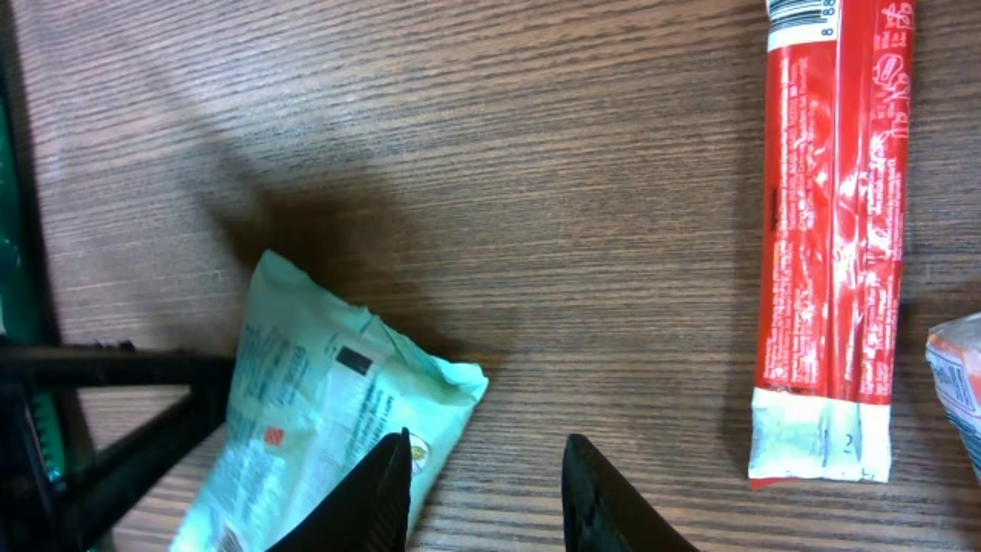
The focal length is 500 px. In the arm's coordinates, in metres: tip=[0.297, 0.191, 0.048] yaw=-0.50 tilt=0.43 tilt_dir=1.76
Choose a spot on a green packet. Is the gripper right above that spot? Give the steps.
Green packet: pixel (339, 384)
Where the gripper would land: (540, 371)
Offset right in the image ≈ -0.054 m
Offset up in the image ≈ -0.002 m
Image right, in the arm's axes = (cos(yaw), sin(yaw)) = (cos(-0.50), sin(-0.50)) = (0.878, -0.479)
Image up, in the arm's axes = (-sin(yaw), cos(yaw)) = (0.479, 0.878)
Move = offset right × image right + offset up × image up = -0.054 × (0.878, -0.479) + (-0.002) × (0.479, 0.878) = (-0.048, 0.024) m
Goal = tip + move = (0.297, 0.191) + (-0.048, 0.024) = (0.249, 0.215) m
Length of the move = √((-0.048)² + 0.024²) = 0.054 m
Lined up (within 0.02 m)? 0.054 ≥ 0.02, so no
